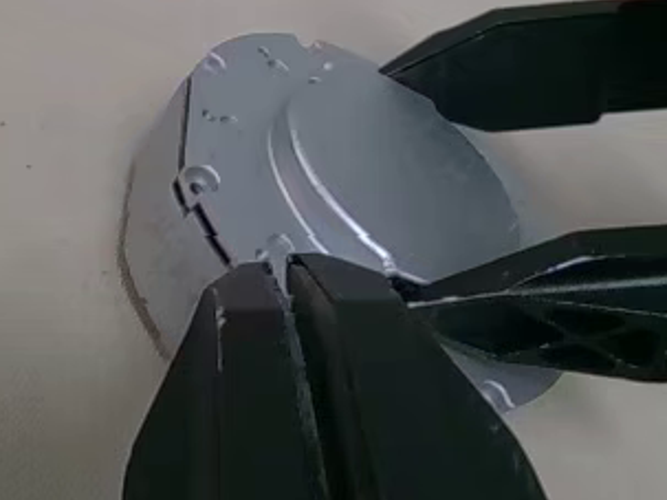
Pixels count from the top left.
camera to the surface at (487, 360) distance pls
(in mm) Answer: 144 mm
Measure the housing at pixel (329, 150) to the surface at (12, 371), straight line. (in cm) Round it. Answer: 7 cm
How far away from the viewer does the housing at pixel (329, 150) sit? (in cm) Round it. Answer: 16 cm
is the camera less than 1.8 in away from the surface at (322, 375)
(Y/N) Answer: N
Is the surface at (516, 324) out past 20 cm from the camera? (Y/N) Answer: N
